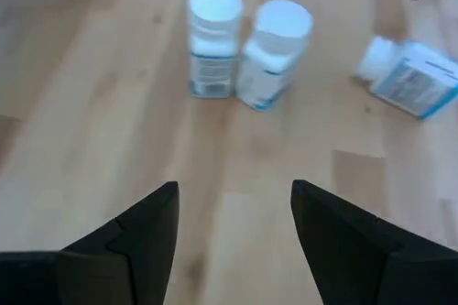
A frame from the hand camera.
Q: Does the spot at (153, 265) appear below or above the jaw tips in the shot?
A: below
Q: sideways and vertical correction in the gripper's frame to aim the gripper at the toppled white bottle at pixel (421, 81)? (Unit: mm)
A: right: 169 mm and up: 20 mm
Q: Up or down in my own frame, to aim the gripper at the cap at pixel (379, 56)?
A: up
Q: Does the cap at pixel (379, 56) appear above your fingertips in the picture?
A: yes
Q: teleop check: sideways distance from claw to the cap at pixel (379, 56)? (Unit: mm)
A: right: 143 mm
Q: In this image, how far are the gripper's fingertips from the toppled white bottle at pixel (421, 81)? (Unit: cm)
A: 22.9 cm
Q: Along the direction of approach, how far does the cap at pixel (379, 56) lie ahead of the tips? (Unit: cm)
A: 17.8 cm
